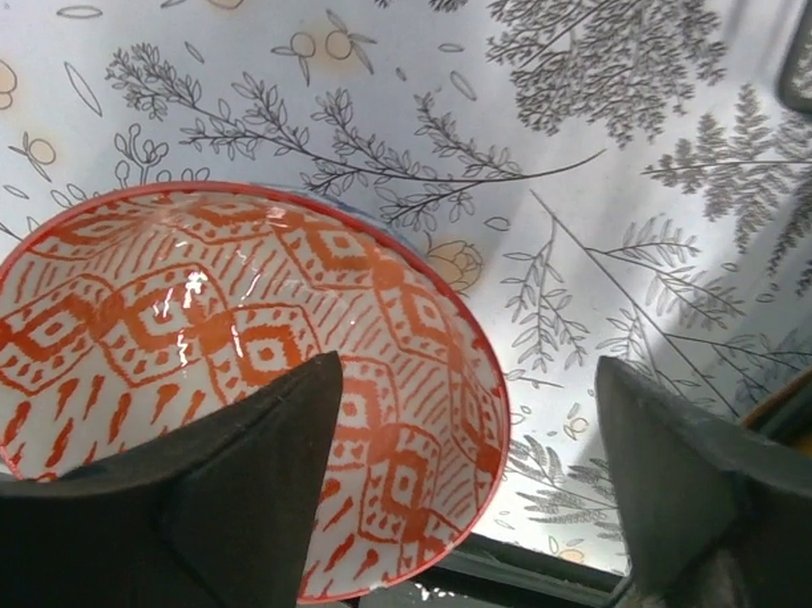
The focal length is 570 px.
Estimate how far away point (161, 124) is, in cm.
15.3
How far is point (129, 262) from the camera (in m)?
0.146
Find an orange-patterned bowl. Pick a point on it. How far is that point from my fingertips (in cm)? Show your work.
Where the fingertips would meet: pixel (464, 367), depth ≈ 14.9 cm
Orange-patterned bowl: pixel (214, 356), depth ≈ 16.8 cm
Forward = object depth − fingertip depth = 16.8 − 14.9 = 1.9 cm
Right of the fingertips ≈ -7.4 cm
Down from the fingertips ≈ -0.1 cm
Distance = √(forward² + right² + down²) = √(1.9² + (-7.4)² + (-0.1)²) = 7.6 cm
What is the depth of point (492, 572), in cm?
23.1
